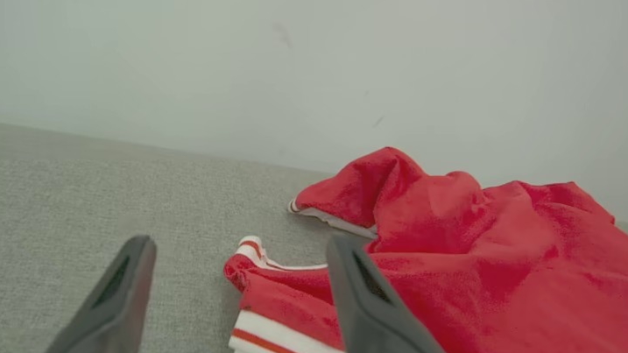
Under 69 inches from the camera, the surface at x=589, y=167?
Yes
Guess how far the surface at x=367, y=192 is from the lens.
About 11.3 inches
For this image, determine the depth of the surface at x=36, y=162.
About 10.7 inches
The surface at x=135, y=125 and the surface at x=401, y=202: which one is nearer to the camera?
The surface at x=401, y=202
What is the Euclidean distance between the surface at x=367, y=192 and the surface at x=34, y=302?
About 7.9 inches
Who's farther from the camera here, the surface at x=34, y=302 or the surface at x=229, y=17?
The surface at x=229, y=17
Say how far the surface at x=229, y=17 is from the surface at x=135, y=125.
About 7.1 inches
